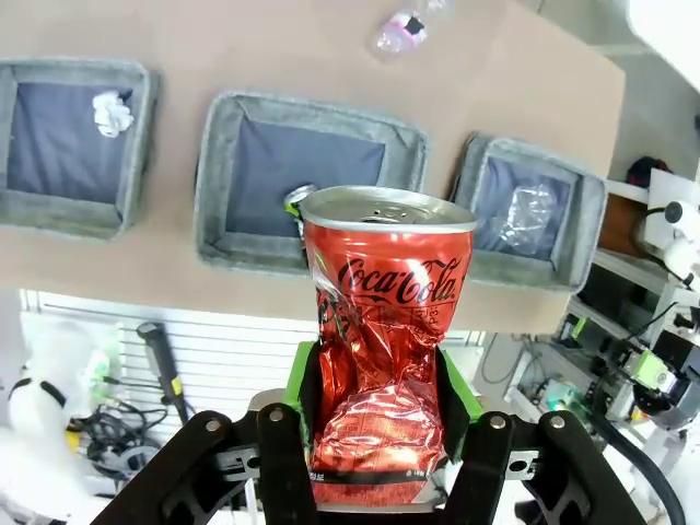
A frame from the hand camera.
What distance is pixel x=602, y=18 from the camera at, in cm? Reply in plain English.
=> From the viewpoint of this photo, pixel x=602, y=18 is 145.5 centimetres away.
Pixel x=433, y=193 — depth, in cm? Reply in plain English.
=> From the lens, pixel x=433, y=193 is about 60.6 centimetres away.
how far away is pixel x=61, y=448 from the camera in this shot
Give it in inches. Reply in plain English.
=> Looking through the camera, pixel x=61, y=448 is about 17.2 inches away.
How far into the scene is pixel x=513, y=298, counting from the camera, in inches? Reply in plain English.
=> Relative to the camera, pixel x=513, y=298 sits at a depth of 28.6 inches.
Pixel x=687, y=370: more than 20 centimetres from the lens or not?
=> yes
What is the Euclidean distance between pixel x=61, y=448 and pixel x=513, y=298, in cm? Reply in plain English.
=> From pixel x=61, y=448 to pixel x=513, y=298 it is 83.1 centimetres.
